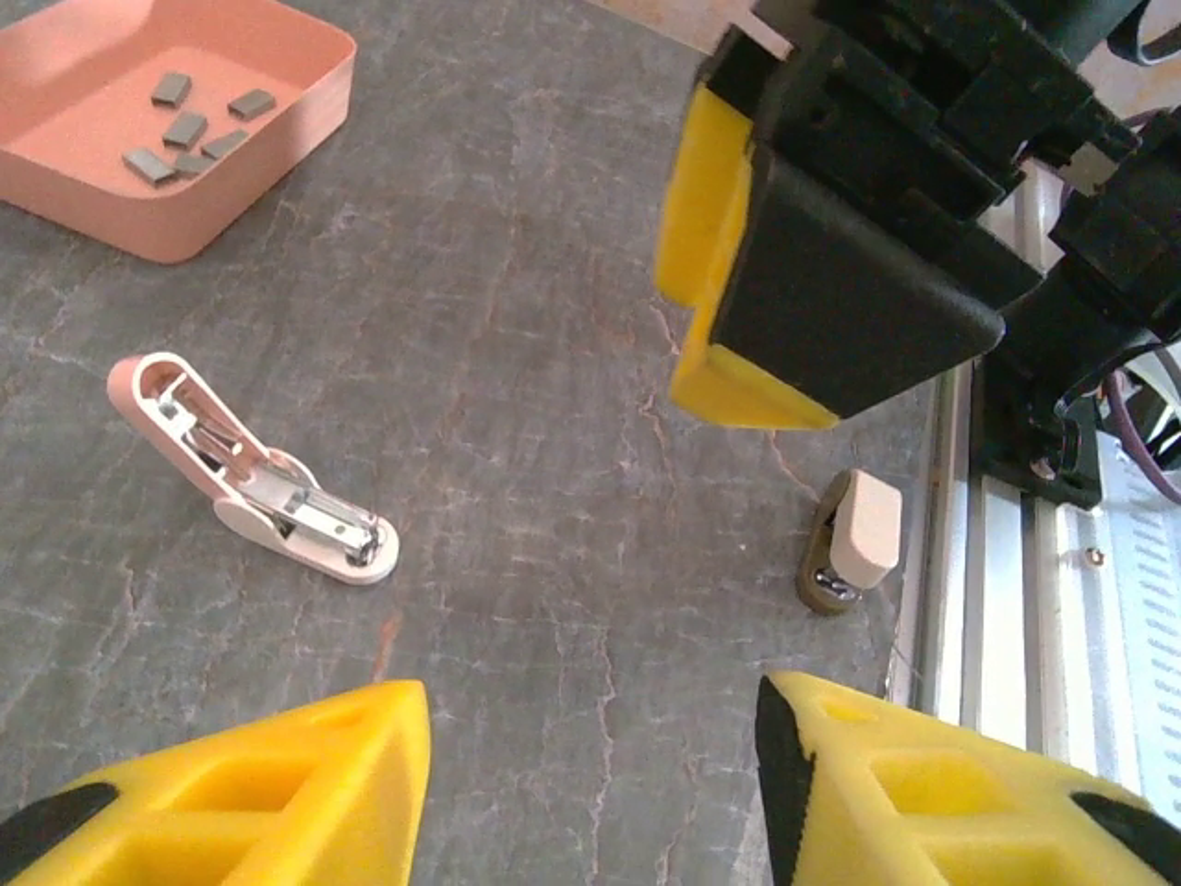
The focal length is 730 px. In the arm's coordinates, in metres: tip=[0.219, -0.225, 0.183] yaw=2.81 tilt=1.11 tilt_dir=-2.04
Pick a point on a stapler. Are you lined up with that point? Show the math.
Stapler: pixel (250, 477)
Where the gripper would land if it went straight down: (464, 874)
Error right in the picture: about -0.092 m
Error up in the picture: about 0.122 m
Picture right, in the arm's axes = (cos(yaw), sin(yaw)) = (cos(2.81), sin(2.81)) = (-0.946, 0.326)
Picture up, in the arm's axes = (-sin(yaw), cos(yaw)) = (-0.326, -0.946)
Move = error right * picture right + error up * picture up = -0.092 * (-0.946, 0.326) + 0.122 * (-0.326, -0.946) = (0.047, -0.145) m
Goal = tip + move = (0.219, -0.225) + (0.047, -0.145) = (0.266, -0.370) m
Length of the move = sqrt(0.047^2 + (-0.145)^2) = 0.152 m
Lined up (within 0.02 m)? 0.152 >= 0.02, so no
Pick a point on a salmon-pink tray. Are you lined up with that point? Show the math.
Salmon-pink tray: pixel (296, 130)
Where the gripper would land if it went straight down: (464, 874)
Error right in the picture: about -0.122 m
Error up in the picture: about 0.331 m
Picture right, in the arm's axes = (cos(yaw), sin(yaw)) = (cos(2.81), sin(2.81)) = (-0.946, 0.326)
Picture up, in the arm's axes = (-sin(yaw), cos(yaw)) = (-0.326, -0.946)
Move = error right * picture right + error up * picture up = -0.122 * (-0.946, 0.326) + 0.331 * (-0.326, -0.946) = (0.008, -0.353) m
Goal = tip + move = (0.219, -0.225) + (0.008, -0.353) = (0.227, -0.578) m
Length of the move = sqrt(0.008^2 + (-0.353)^2) = 0.353 m
Lined up (within 0.02 m)? 0.353 >= 0.02, so no
